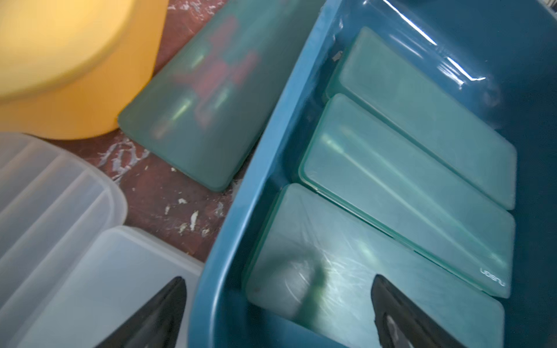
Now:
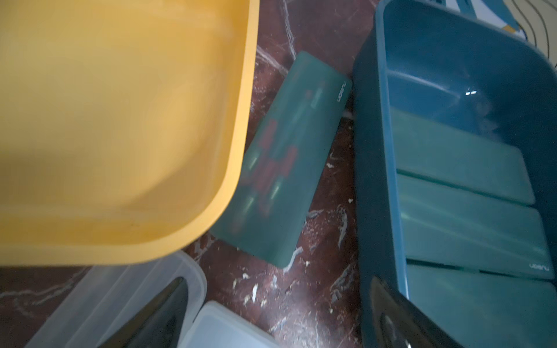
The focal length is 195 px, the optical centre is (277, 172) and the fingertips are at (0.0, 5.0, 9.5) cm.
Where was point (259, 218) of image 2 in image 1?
[194, 126]
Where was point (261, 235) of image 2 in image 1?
[195, 144]
